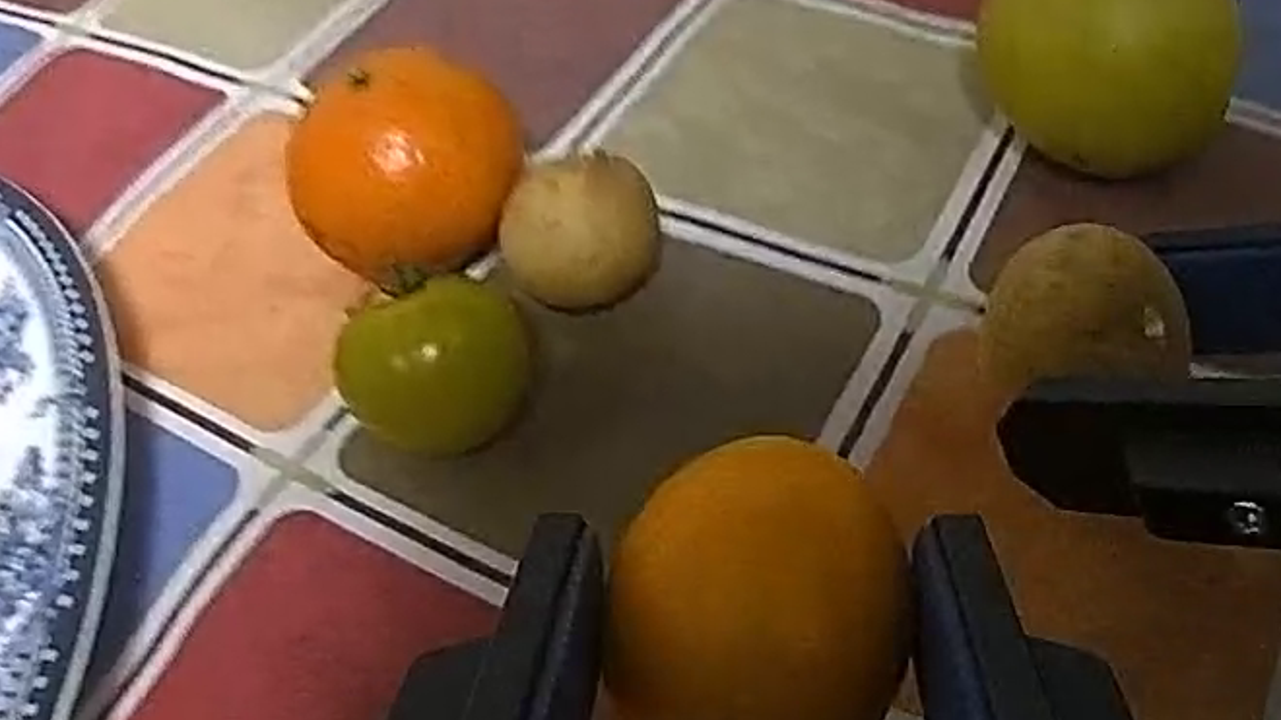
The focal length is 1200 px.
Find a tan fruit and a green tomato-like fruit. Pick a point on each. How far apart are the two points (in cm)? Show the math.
Tan fruit: at (581, 229), depth ~ 19.0 cm
Green tomato-like fruit: at (435, 360), depth ~ 17.0 cm
Gap across the image ~ 2.7 cm
Depth gap = 19.0 - 17.0 = 2.0 cm
Straight-line distance = sqrt(gap across the image**2 + depth gap**2) = sqrt(2.7**2 + 2.0**2) = 3.4 cm
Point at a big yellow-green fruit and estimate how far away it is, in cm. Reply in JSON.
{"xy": [1111, 65], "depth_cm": 19.9}
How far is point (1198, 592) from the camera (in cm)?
16.2
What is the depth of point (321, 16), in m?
0.271
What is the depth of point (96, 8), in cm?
28.0
